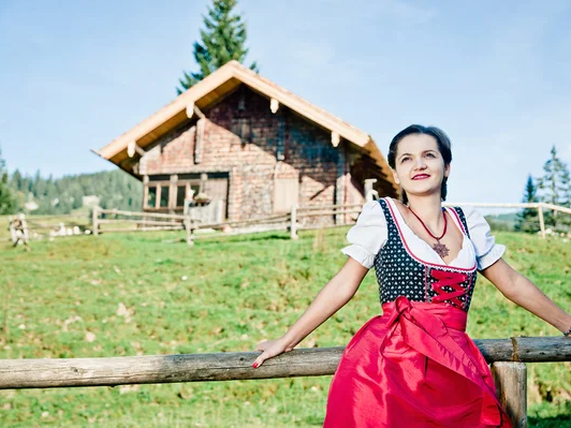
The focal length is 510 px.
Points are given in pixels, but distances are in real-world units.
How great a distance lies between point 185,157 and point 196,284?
407 inches

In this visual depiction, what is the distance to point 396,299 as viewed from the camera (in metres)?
2.03

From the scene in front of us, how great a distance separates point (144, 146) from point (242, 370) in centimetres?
1808

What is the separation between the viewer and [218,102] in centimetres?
1907

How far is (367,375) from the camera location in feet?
6.22

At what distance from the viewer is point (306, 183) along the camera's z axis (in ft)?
57.5

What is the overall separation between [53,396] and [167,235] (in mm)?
11242

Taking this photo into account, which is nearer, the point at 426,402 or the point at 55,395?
the point at 426,402

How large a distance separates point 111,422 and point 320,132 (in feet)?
44.1

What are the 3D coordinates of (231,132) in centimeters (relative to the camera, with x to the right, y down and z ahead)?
(-199, -300, 1881)

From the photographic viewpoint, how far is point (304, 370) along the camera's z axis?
2.37 metres

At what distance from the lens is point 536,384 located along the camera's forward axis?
6.36 m

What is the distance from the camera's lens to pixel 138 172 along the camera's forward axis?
19711 mm

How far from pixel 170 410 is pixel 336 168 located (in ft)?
40.5

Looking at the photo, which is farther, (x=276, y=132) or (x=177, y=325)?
(x=276, y=132)

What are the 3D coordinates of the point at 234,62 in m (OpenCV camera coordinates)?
(-1.74, -5.18, 17.49)

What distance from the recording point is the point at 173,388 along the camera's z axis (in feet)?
20.7

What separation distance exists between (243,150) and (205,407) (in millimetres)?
13478

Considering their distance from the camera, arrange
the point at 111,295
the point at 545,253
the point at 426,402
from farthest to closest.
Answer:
the point at 545,253, the point at 111,295, the point at 426,402

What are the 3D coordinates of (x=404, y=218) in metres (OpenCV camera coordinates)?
(0.51, 0.02, 2.20)

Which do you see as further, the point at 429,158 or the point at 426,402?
the point at 429,158

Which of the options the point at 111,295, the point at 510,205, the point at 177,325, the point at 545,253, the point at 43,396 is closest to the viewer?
the point at 43,396

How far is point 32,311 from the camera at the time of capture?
8736 millimetres
